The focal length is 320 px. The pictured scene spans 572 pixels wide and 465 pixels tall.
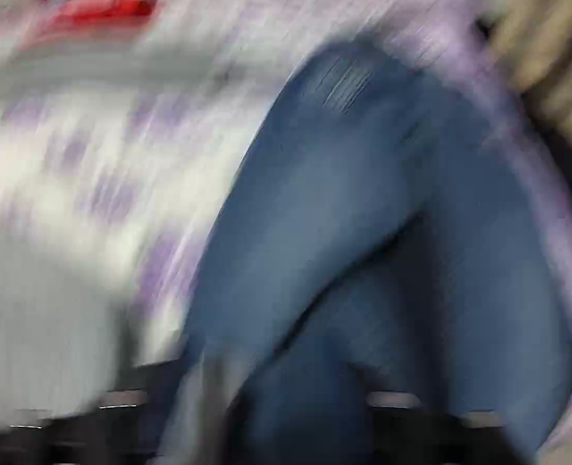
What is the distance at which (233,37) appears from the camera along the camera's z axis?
38.0cm

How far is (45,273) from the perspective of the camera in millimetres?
154

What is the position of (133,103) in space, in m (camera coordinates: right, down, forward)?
(-0.123, -0.109, 0.230)

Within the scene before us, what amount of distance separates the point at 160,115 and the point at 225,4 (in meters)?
0.409

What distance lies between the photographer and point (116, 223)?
18.1cm

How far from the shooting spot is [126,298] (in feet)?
0.530

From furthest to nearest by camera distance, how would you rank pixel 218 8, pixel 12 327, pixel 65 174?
pixel 218 8, pixel 65 174, pixel 12 327

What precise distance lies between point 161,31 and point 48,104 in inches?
9.40

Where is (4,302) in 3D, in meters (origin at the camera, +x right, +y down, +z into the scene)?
(-0.171, 0.039, 0.138)

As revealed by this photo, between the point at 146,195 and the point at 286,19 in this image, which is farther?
the point at 286,19

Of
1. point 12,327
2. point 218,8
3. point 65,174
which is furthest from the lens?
point 218,8

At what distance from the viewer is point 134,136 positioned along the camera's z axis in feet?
0.700

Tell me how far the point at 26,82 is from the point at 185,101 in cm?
19.4

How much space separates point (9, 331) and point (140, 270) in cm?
9.5

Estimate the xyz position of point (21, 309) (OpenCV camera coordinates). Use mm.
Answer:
(-156, 43, 140)

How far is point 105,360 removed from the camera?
142mm

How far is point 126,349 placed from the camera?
0.486ft

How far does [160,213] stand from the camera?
0.191 m

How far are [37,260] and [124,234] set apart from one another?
0.061 meters

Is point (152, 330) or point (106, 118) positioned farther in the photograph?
point (106, 118)

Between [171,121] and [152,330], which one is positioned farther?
[171,121]

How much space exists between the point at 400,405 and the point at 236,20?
530 mm

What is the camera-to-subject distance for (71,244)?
167mm
